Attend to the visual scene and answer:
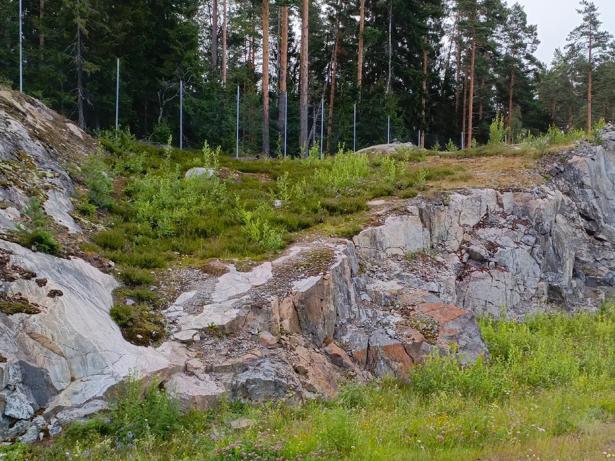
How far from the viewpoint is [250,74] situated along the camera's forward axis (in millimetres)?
34611

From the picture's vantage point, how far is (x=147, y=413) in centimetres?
717

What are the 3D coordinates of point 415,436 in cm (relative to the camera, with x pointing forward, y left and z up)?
(720, -157, -298)

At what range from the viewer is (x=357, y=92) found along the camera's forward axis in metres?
34.2

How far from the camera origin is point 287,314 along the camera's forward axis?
9975 millimetres

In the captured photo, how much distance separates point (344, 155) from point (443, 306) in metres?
9.26

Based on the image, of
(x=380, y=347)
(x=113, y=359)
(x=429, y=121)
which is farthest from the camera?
(x=429, y=121)

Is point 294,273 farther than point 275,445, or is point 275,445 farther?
point 294,273

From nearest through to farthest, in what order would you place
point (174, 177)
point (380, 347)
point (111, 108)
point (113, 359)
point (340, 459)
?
point (340, 459), point (113, 359), point (380, 347), point (174, 177), point (111, 108)

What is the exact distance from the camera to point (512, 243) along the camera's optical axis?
1539 cm

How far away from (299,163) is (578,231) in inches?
421

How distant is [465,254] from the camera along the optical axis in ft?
47.8

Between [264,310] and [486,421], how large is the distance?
4.46 metres

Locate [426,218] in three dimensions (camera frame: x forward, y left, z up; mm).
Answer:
(14581, -3426, 330)

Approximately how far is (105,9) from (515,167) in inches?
769

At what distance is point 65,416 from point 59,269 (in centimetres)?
305

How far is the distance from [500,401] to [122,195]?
1115 centimetres

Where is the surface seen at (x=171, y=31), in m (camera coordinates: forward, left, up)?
(27.03, 6.71, 9.88)

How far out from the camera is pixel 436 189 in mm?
15972

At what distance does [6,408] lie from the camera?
6697 millimetres

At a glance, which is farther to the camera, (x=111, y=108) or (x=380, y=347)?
(x=111, y=108)

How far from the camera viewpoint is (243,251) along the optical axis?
1209 centimetres

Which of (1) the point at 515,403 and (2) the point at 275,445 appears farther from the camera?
(1) the point at 515,403
